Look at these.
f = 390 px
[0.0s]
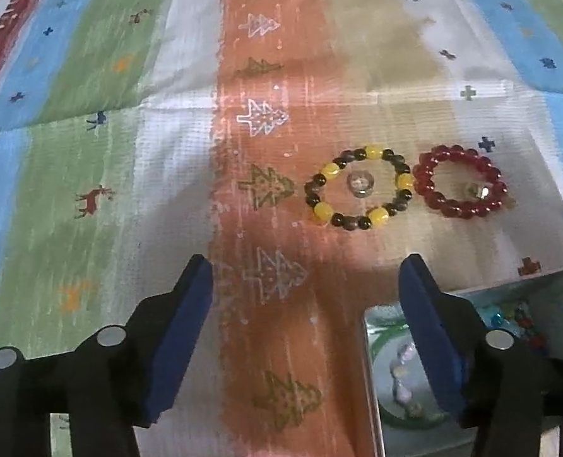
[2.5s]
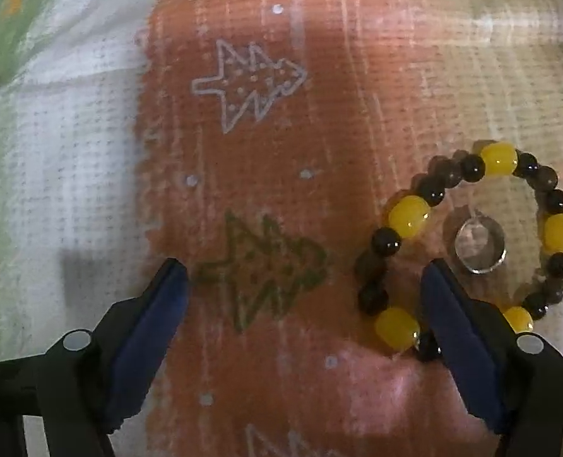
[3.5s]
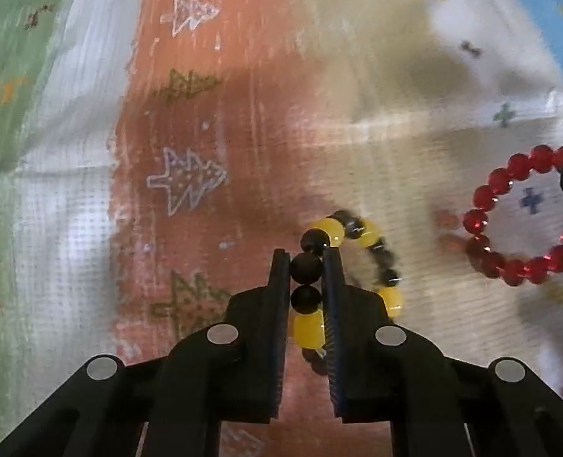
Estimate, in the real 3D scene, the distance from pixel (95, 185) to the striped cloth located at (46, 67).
0.117 m
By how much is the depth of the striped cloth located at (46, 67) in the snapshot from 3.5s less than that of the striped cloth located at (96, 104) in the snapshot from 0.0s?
0.094 m
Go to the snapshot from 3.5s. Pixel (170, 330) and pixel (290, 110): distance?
0.131 m
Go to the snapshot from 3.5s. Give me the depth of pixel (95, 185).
0.195 m
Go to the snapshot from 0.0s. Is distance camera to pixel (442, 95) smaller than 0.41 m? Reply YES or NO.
YES
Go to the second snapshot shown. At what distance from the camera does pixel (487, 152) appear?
0.120 m
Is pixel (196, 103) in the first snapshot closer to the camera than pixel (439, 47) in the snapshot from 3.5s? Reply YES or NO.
NO
